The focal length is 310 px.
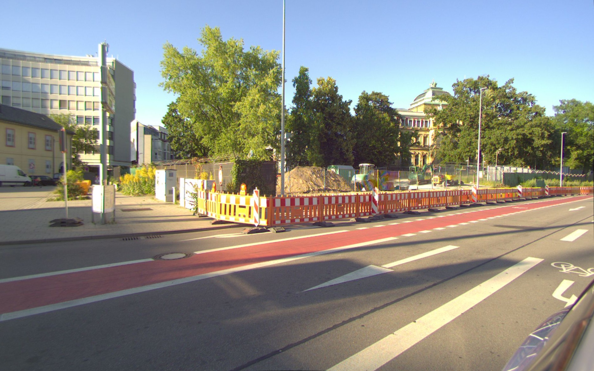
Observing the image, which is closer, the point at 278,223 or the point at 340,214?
the point at 278,223

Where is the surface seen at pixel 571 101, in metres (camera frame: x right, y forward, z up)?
(69.26, 76.40, 19.24)

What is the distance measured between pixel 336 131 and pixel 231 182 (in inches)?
1515

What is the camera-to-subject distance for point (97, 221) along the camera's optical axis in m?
10.4

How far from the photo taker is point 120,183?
93.3 feet

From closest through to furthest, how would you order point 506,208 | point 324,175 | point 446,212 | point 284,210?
1. point 284,210
2. point 446,212
3. point 506,208
4. point 324,175

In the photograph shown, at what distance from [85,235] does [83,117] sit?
76.0 meters

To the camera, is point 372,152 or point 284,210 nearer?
point 284,210

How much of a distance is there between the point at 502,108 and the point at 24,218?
76.8 meters

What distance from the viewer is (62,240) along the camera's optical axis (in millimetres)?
8023

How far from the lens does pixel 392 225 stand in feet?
35.5

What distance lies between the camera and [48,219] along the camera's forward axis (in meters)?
10.7

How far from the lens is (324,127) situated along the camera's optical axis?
164ft

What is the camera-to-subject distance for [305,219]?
35.6 ft

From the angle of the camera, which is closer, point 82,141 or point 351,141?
point 351,141

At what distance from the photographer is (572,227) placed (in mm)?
9805

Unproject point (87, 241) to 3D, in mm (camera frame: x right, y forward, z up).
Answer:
(-5311, 7916, -1473)

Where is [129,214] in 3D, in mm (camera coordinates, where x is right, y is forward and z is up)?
(-6528, 12270, -1247)

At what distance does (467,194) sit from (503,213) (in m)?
6.07

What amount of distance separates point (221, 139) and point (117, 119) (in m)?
47.4

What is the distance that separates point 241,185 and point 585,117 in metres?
88.4

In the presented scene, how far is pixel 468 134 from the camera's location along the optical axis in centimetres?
6275

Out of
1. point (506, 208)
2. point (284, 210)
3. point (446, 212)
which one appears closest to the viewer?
point (284, 210)
